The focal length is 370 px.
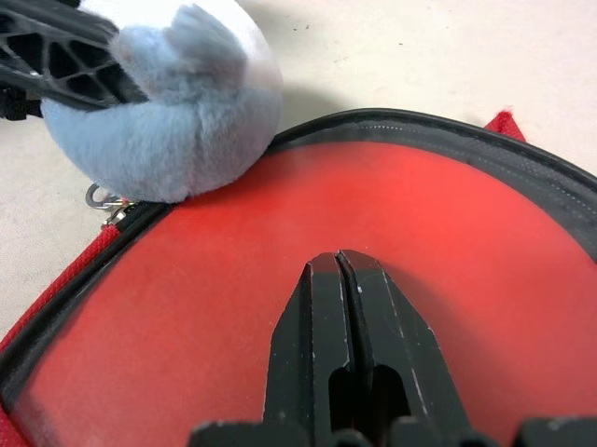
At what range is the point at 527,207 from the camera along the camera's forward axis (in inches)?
4.40

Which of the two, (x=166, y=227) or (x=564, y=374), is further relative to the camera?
(x=166, y=227)

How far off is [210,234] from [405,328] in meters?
0.069

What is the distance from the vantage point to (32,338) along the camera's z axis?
3.99 inches

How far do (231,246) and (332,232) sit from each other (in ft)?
0.102

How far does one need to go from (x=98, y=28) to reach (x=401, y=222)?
10.1 centimetres

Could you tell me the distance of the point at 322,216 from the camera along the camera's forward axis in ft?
0.380

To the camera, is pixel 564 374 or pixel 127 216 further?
pixel 127 216

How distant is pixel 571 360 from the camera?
0.088 metres

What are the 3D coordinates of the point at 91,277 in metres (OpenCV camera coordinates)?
(-0.062, 0.017, 0.112)

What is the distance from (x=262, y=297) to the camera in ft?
0.338

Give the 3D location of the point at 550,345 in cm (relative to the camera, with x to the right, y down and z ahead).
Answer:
(6.3, 3.0, 9.0)

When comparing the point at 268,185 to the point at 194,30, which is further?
the point at 268,185

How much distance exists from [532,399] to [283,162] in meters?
0.097

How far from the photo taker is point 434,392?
57 millimetres

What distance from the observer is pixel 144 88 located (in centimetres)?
9.4

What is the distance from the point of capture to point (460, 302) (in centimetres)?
9.7

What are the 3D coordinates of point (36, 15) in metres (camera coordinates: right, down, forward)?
(-0.068, -0.055, 0.097)

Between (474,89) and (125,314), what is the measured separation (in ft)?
0.557

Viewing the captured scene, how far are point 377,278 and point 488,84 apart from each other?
0.458 feet

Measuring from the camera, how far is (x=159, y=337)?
0.328 feet
